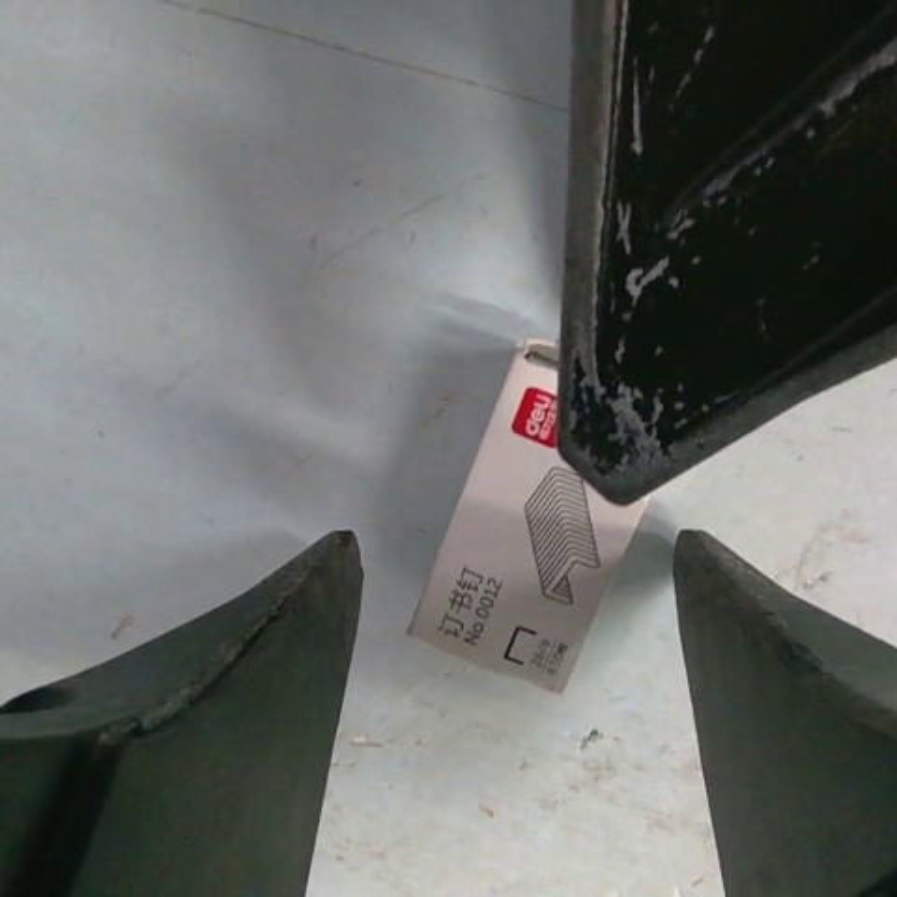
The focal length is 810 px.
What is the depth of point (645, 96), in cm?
7.6
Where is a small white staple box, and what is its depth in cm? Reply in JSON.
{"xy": [537, 541], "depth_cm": 14.1}
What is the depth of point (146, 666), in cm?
8.5
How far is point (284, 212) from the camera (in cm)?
14.5
